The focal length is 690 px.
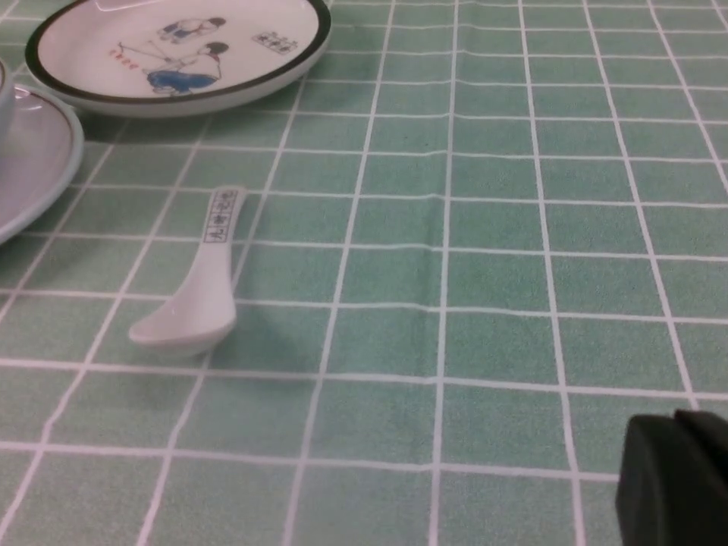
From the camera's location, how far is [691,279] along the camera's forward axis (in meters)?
0.296

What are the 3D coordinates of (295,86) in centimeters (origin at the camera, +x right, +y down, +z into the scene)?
(-4.3, -11.7, 43.9)

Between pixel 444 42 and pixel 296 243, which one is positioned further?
pixel 444 42

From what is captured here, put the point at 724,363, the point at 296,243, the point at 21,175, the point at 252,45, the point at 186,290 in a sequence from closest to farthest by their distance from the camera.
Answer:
the point at 724,363
the point at 186,290
the point at 296,243
the point at 21,175
the point at 252,45

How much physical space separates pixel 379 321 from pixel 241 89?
7.00 inches

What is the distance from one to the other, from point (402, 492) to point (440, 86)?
277 mm

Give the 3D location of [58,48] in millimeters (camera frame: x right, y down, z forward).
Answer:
(-192, -141, 457)

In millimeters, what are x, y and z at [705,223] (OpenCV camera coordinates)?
(165, -24, 322)

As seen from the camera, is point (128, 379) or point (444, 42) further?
point (444, 42)

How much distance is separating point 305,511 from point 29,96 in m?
0.300

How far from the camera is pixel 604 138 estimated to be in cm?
37.8

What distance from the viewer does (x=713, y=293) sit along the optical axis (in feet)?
0.946

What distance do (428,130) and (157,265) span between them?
0.168m

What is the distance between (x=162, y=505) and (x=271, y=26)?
35.0 centimetres

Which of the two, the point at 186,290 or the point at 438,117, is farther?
the point at 438,117

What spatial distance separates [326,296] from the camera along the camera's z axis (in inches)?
11.95

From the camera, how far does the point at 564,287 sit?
0.298 m

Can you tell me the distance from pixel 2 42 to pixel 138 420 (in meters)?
0.360

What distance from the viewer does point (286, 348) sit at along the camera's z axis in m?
0.283

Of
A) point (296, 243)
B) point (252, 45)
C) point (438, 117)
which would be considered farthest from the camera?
point (252, 45)

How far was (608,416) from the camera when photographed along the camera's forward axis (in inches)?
9.75

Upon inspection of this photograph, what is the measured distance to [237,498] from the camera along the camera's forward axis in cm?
23.6

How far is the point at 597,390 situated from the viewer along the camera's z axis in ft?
0.842
